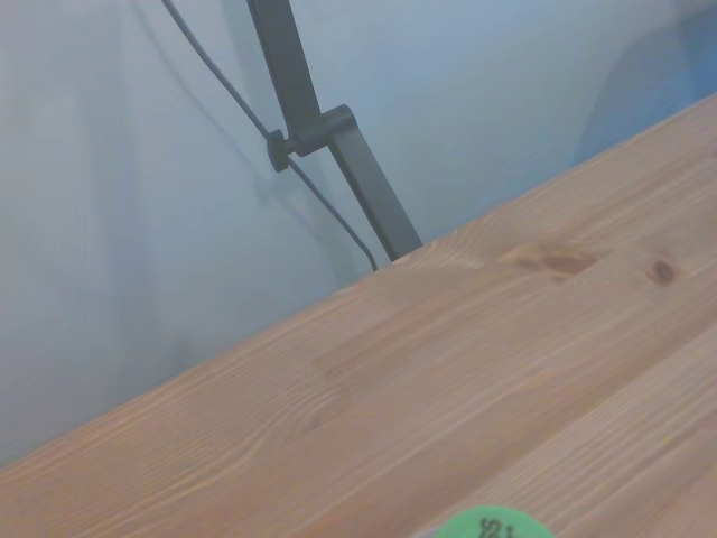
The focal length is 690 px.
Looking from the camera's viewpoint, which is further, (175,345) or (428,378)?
(175,345)

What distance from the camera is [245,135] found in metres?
0.855

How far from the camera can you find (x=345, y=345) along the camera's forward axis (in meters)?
0.450

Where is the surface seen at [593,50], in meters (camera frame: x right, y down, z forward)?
(0.370, -0.348, 1.089)

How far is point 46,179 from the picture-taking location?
2.498 feet

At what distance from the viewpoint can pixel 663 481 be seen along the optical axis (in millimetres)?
360

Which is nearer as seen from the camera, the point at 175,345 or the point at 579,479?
the point at 579,479

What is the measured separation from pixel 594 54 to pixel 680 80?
9.55 inches

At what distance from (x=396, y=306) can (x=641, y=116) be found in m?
0.947

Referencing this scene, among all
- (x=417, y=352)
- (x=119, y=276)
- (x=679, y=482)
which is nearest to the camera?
(x=679, y=482)

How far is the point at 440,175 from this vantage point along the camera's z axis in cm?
105.9

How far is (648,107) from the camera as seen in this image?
1.227 m

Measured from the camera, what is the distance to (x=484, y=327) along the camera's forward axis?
1.467 feet

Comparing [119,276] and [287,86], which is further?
[119,276]

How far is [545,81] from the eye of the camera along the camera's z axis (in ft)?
3.510

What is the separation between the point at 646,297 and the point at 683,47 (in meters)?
0.921

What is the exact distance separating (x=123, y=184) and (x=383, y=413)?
0.527m

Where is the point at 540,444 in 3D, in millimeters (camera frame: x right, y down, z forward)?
(101, 95, 382)

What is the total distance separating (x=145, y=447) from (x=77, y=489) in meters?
0.042

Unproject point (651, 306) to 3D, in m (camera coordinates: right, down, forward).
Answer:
(0.189, 0.022, 0.445)

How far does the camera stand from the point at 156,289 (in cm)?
90.4

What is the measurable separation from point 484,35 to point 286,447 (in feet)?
2.440

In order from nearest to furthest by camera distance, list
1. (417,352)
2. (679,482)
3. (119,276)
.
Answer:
(679,482), (417,352), (119,276)
